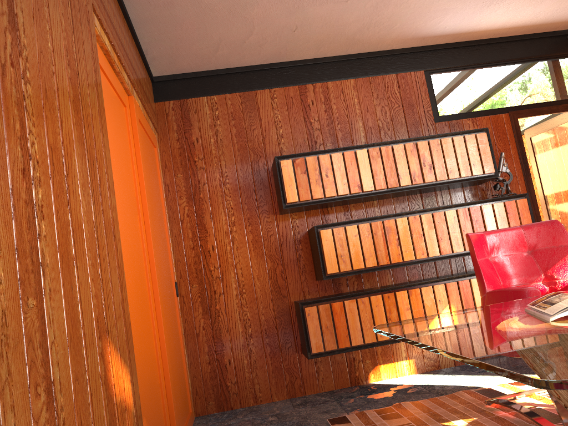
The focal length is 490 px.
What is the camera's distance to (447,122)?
405 cm

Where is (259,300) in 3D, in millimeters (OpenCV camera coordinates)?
(-181, 656, 3694)

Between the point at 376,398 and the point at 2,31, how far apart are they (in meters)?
2.97

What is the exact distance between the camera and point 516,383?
305 cm

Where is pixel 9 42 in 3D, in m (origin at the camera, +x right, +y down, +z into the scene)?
(-0.61, -0.38, 1.10)

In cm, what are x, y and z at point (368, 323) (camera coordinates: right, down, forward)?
(59, 77, 343)

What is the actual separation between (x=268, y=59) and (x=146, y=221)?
1779 millimetres

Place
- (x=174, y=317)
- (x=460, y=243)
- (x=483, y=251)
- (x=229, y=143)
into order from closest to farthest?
(x=483, y=251) < (x=174, y=317) < (x=460, y=243) < (x=229, y=143)

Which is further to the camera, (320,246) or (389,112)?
(389,112)

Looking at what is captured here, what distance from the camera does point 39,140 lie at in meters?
1.19

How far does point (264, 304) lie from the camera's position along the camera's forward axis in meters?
3.69

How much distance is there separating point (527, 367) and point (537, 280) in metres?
2.02

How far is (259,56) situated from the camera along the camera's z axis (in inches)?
149

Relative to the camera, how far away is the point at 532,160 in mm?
4806

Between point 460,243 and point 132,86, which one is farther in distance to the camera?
point 460,243

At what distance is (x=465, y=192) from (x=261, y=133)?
171 centimetres

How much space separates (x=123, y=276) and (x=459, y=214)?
2582mm

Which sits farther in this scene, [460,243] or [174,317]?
[460,243]

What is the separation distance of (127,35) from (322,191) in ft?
5.32

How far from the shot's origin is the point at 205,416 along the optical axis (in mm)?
3511

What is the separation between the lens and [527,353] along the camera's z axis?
3.50 feet

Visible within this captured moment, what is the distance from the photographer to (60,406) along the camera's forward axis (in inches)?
42.2

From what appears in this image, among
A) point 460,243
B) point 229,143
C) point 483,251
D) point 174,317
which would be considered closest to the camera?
point 483,251
